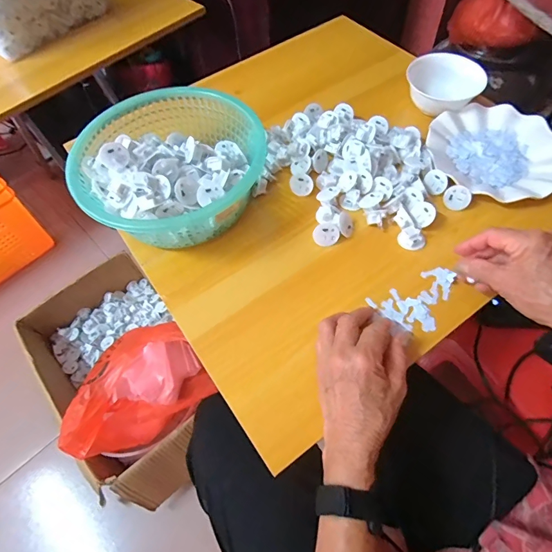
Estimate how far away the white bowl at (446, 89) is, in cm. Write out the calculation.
Endpoints: (406, 78), (487, 78)
Real size ≈ 12.7 cm
Size in pixels = 487 - 406 = 81 px
Focal length ≈ 380 px
Distance from the camera = focal length · real size / size in pixels = 380 · 12.7 / 81 = 59.6 cm
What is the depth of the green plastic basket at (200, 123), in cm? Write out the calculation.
Endpoints: (65, 166), (264, 166)
Real size ≈ 26.5 cm
Size in pixels = 264 - 65 = 199 px
Distance from the camera = focal length · real size / size in pixels = 380 · 26.5 / 199 = 50.6 cm
